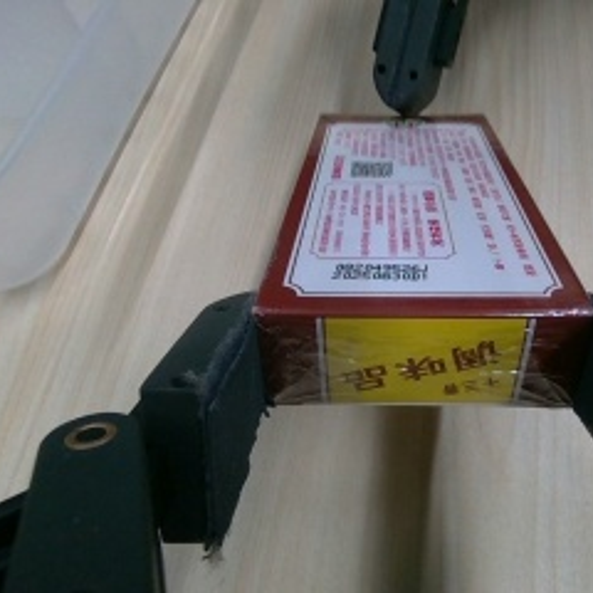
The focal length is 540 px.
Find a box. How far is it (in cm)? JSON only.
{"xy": [421, 307], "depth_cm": 8.6}
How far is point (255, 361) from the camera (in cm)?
8.7
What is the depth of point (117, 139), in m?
0.205
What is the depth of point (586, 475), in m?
0.157
